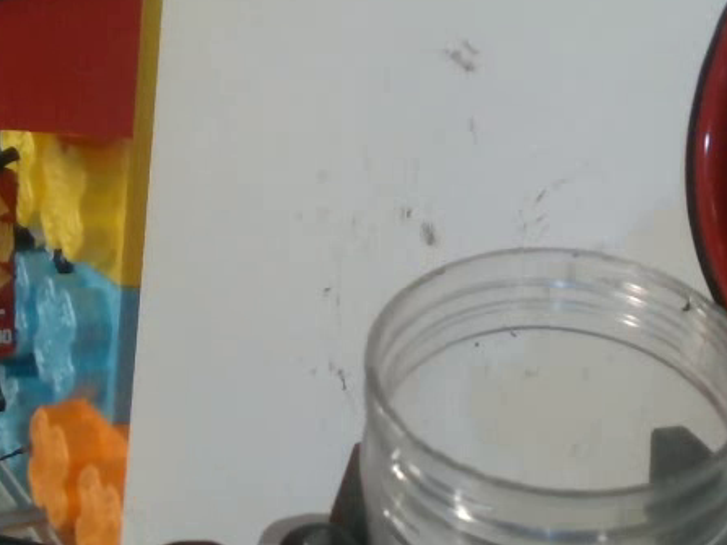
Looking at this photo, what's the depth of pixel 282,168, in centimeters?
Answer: 54.6 centimeters.
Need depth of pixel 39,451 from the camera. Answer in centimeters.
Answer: 104.1 centimeters.
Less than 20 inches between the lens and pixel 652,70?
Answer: Yes.
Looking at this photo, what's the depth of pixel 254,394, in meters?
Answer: 0.578 meters.
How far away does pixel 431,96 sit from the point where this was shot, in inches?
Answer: 17.6 inches.
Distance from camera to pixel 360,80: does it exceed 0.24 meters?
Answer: Yes.
